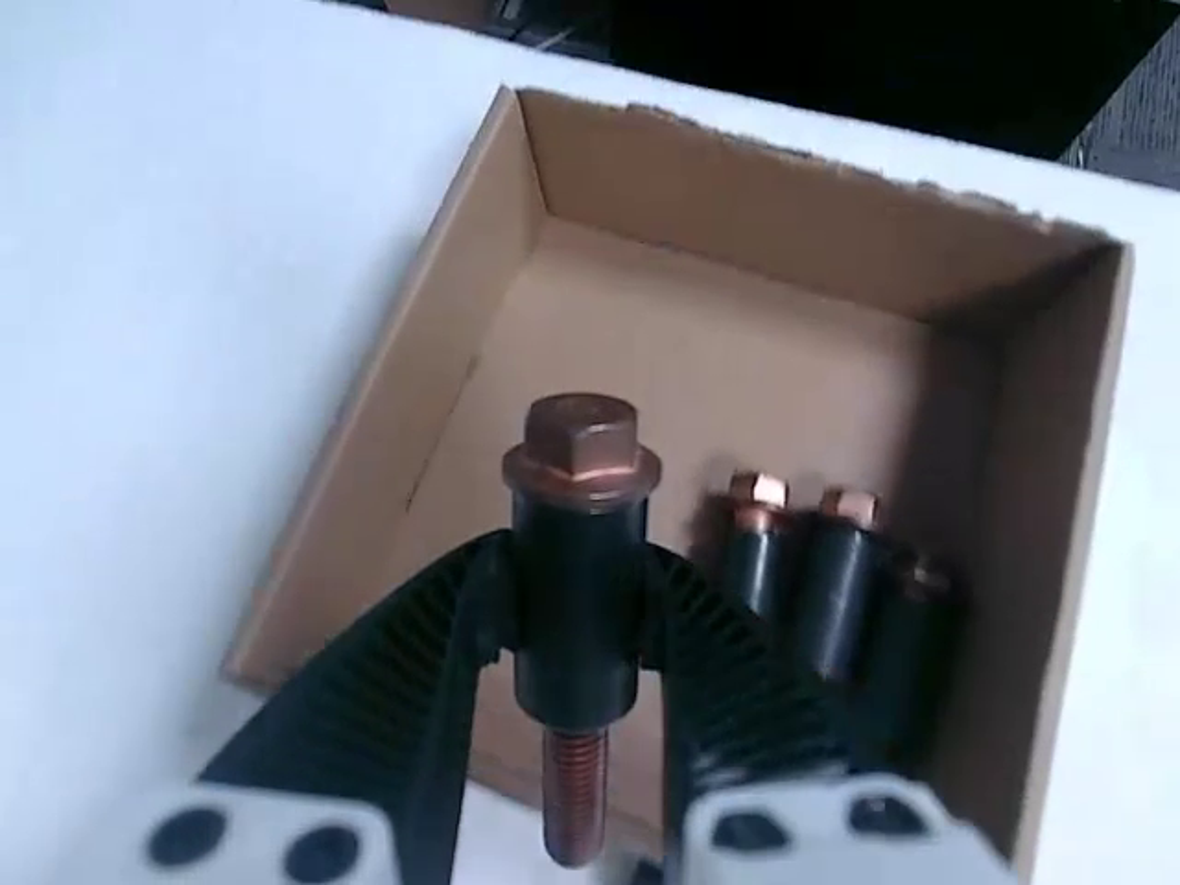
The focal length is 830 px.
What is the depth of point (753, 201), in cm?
22.9
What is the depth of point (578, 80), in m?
0.285
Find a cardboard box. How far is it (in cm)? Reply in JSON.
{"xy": [814, 321], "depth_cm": 24.5}
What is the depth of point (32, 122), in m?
0.295
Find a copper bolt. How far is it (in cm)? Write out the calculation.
Pixel: (850, 506)
Endpoints: (823, 495), (878, 516)
Size in the image = √((878 - 823)² + (516 - 495)²) = 59 px
Physical size ≈ 1.4 cm
Distance from the camera = focal length × physical size / size in the image = 830 × 1.4 / 59 = 19.7 cm
